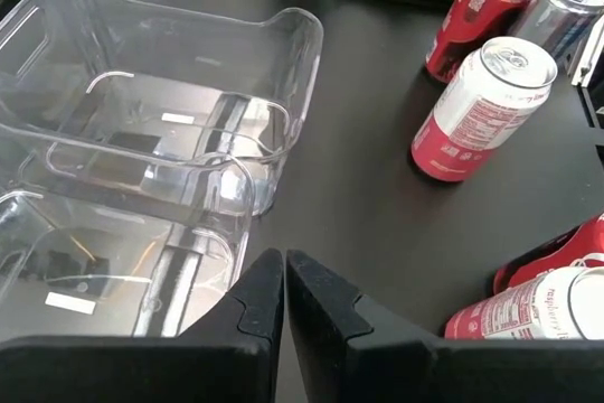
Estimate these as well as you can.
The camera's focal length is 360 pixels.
Hey, how wide's the raspberry can @ x=498, y=90?

Just about 0.064 m.

Give an estimate of the distance between the raspberry can @ x=498, y=90 and the pinkish can @ x=553, y=308.

roughly 0.159 m

